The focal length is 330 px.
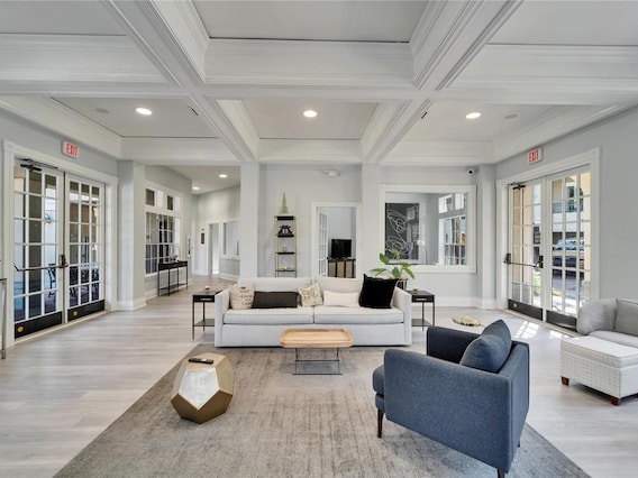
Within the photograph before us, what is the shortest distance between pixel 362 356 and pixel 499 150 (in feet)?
14.9

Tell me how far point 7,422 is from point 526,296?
6.68 m

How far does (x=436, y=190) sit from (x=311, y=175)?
247 centimetres

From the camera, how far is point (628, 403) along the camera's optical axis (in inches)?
106

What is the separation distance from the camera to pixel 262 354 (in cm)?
381

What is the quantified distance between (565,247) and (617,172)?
1.30m

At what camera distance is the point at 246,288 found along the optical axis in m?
4.31

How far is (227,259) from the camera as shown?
11.1 meters

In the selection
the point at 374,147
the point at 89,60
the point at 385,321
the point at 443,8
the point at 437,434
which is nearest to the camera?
the point at 437,434

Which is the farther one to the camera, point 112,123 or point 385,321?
point 112,123

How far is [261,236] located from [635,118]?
554cm

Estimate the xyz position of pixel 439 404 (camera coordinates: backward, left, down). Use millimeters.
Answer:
(-1844, -679, 931)

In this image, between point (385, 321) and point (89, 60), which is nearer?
point (89, 60)

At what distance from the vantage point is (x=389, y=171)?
254 inches

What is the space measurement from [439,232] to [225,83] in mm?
5118

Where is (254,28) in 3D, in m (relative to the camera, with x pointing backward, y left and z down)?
(-2.85, 0.56, -1.82)

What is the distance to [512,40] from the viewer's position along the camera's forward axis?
295cm

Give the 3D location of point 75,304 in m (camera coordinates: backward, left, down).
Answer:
(-5.38, 3.94, 1.07)

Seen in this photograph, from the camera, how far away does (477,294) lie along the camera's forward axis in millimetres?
6393

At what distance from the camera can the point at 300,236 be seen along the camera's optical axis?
6481 millimetres

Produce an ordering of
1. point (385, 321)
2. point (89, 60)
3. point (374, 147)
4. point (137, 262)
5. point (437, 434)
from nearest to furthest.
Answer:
point (437, 434) → point (89, 60) → point (385, 321) → point (374, 147) → point (137, 262)

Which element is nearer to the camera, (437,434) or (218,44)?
(437,434)

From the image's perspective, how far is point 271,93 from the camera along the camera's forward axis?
3.30 m
